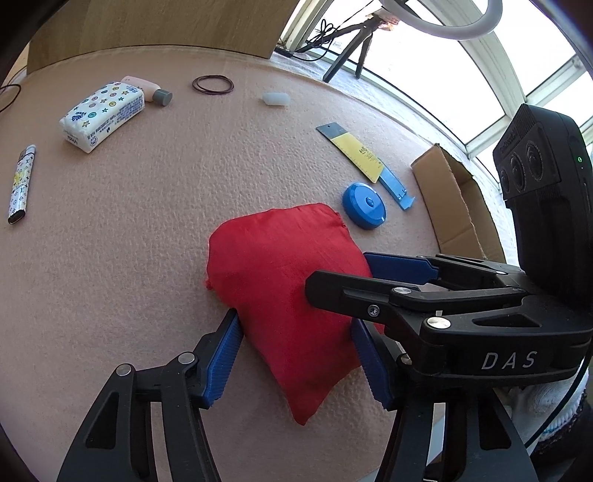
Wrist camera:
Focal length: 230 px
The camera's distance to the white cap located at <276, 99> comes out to 22.8 centimetres.
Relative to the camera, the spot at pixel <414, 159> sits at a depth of 35.6 centimetres.
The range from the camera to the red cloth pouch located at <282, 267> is 11.3 centimetres.
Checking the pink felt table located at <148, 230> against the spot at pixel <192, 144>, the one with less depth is the pink felt table located at <148, 230>.
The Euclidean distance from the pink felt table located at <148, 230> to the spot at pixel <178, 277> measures 3.9 centimetres.
